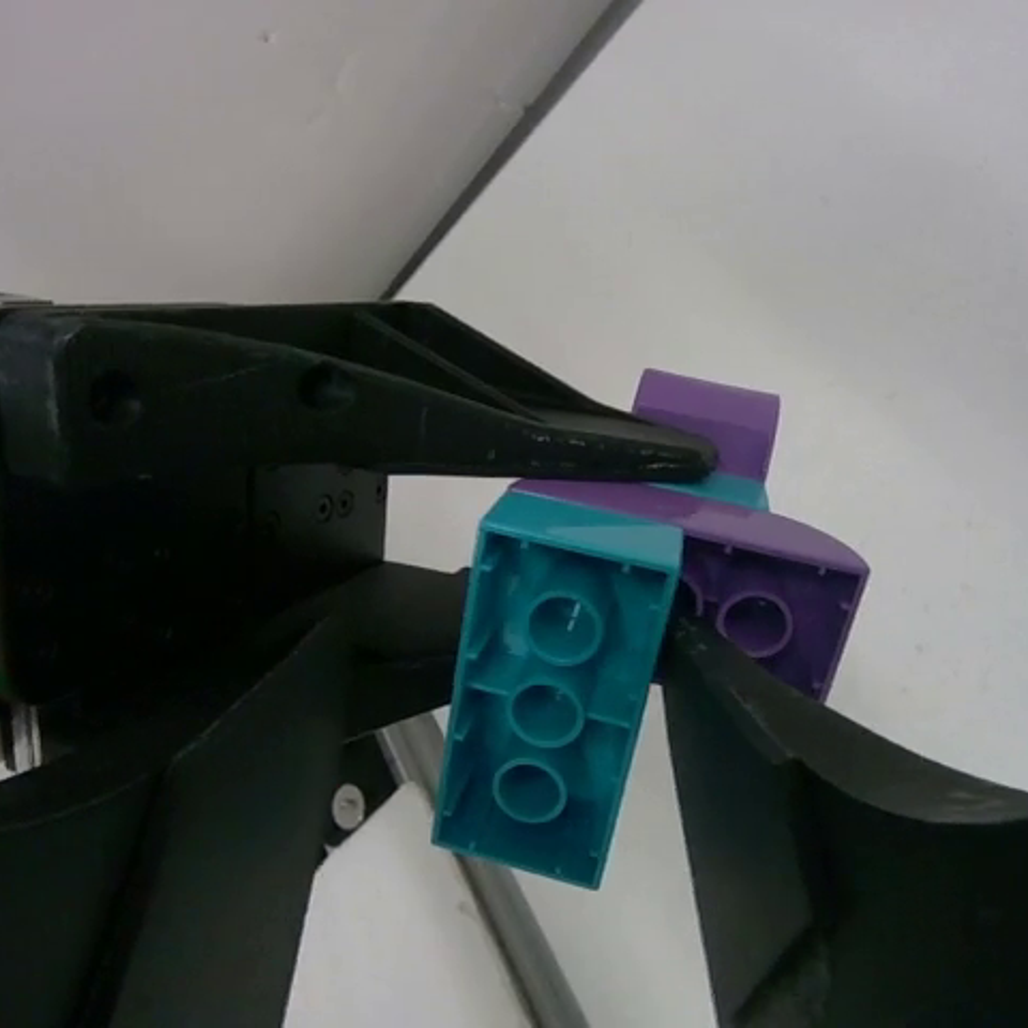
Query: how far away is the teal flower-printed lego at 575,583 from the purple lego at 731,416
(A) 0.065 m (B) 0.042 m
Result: A
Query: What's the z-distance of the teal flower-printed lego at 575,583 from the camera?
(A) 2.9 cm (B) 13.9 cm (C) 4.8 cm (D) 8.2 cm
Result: B
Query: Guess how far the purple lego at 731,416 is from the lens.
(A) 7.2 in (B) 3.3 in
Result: A
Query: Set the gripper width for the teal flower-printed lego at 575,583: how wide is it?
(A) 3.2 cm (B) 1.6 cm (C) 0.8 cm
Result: A
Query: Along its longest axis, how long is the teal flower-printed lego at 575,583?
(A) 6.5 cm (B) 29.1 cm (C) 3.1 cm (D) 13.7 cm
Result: A
